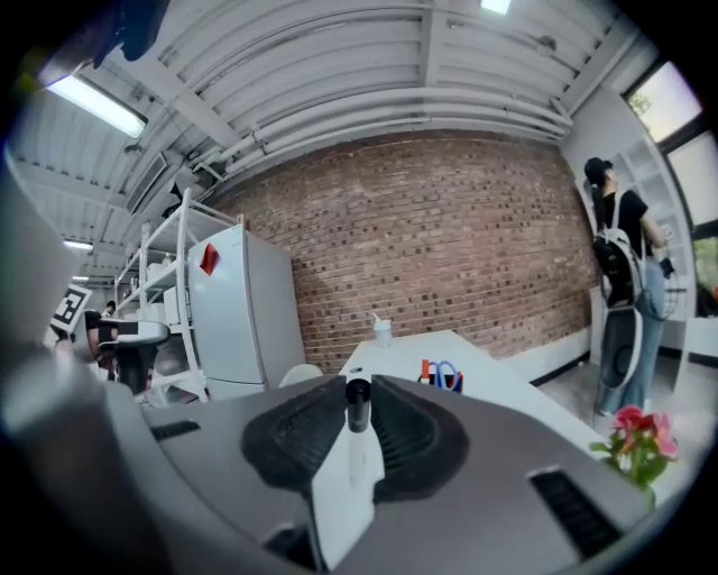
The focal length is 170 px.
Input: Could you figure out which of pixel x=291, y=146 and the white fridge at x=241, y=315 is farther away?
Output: pixel x=291, y=146
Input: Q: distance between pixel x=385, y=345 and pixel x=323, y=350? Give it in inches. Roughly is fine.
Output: about 24 inches
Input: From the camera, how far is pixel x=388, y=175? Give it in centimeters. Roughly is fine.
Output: about 126 centimeters
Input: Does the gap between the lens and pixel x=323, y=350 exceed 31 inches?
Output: yes
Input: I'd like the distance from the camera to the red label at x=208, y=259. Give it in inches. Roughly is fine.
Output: about 30 inches
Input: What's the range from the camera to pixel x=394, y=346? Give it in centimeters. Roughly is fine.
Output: about 94 centimeters
